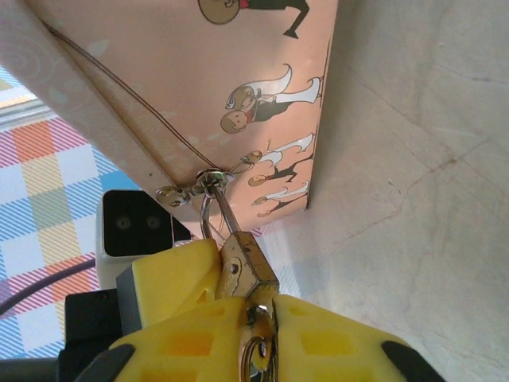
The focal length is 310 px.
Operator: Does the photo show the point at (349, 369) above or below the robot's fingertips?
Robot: The point at (349, 369) appears below the robot's fingertips in the photo.
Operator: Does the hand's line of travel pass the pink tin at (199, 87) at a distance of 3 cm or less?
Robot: No
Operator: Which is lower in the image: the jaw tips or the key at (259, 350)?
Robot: In the image, the key at (259, 350) appears lower than the jaw tips.
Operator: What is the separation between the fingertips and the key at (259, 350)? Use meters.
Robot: Roughly 0.012 m.
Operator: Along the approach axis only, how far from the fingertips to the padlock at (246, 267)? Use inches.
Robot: 0.4 in.
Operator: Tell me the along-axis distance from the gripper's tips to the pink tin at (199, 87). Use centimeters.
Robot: Close to 3.3 cm.
